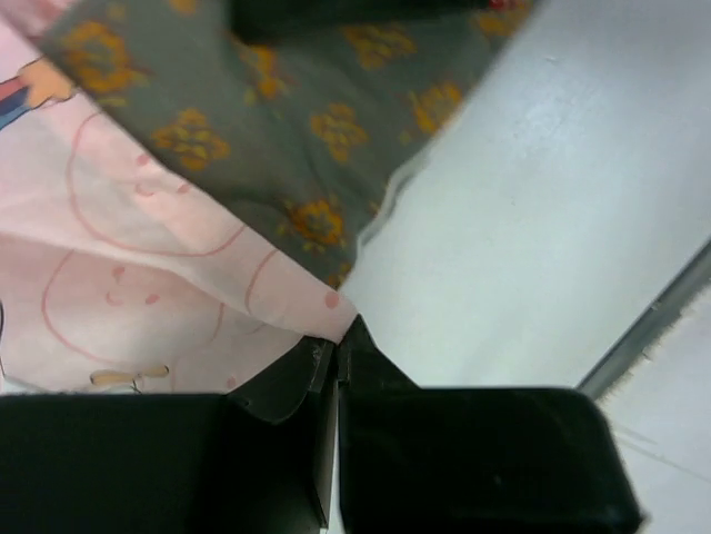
The distance from the camera to the spot at (x=198, y=171) comes out to 163 mm.
The distance from the camera to the spot at (x=167, y=274) comes out to 162 mm.
Between the spot at (x=138, y=258) and the spot at (x=639, y=189), the one that lies farther from the camera is the spot at (x=639, y=189).
The real-world distance between the spot at (x=639, y=189) and the spot at (x=198, y=171) is approximately 244 mm.
The nearer to the camera, of the spot at (x=519, y=356) and the spot at (x=62, y=57), is the spot at (x=62, y=57).
The depth at the spot at (x=626, y=458) is 338 mm.
